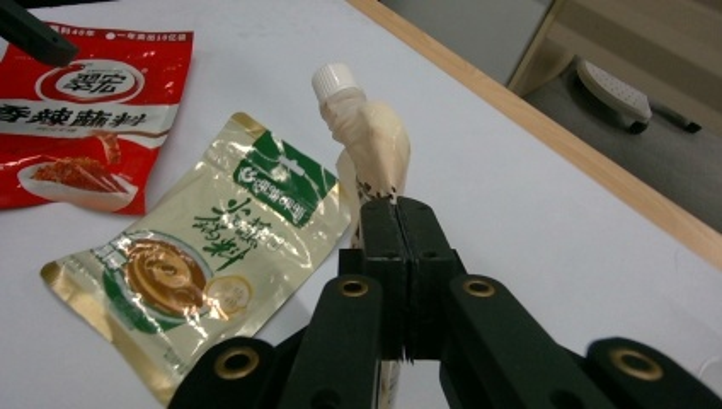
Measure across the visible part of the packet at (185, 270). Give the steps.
Actual span ≈ 17.1 cm
Endpoints: (104, 336), (317, 165)
Apparent span = √((317 - 104)² + (336 - 165)²) = 273 px
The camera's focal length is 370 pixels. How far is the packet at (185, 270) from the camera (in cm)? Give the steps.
Depth = focal length × actual span / apparent span = 370 × 17.1 / 273 = 23.2 cm
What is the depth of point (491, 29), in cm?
140.3
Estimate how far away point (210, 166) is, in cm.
29.0
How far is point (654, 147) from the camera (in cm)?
155.4
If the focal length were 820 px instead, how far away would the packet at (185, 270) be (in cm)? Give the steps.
Depth = focal length × actual span / apparent span = 820 × 17.1 / 273 = 51.4 cm
